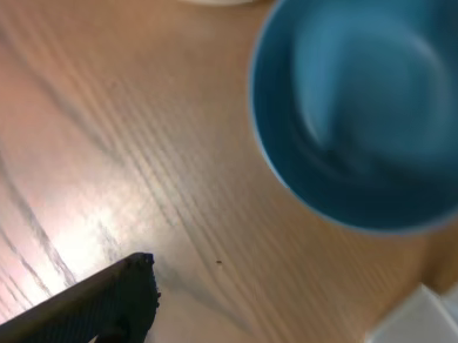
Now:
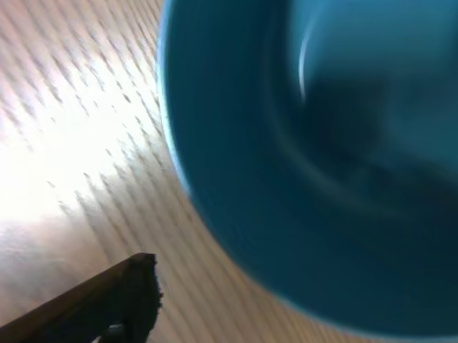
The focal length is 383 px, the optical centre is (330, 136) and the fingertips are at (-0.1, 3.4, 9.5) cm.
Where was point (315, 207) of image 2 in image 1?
[327, 188]
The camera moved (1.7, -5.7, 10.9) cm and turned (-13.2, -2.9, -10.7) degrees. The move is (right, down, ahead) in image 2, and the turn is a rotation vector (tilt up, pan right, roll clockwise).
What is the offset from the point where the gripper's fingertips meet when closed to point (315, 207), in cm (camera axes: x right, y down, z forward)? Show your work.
In image 1: (327, 188)
Lens distortion: small
Without the rotation = (327, 188) rotated by (13.2, 2.9, 10.7) degrees = (345, 100)
Shift in y = 100 − 207 = -107 px
Pixels from centre = 100 − 136 = -36 px
Depth = (focal length × move down − pixels from centre × move ahead) ÷ shift = (383 × (-5.7) − (-36) × 10.9) ÷ (-107) = (-2183.1 − (-392.4)) ÷ (-107) = -1790.7 ÷ (-107) = 16.7 cm
Right of the camera = (x − centre x) × depth ÷ focal length = (315 − 330) × 16.7 ÷ 383 = -0.7 cm
Down from the camera = (y − centre y) × depth ÷ focal length = (207 − 136) × 16.7 ÷ 383 = 3.1 cm
From the fingertips = (right, down, depth) − fingertips = (-0.7, 3.1, 16.7) − (-0.1, 3.4, 9.5) = (-0.6, -0.3, 7.2) cm
Would closing now pinch that exact spot? no
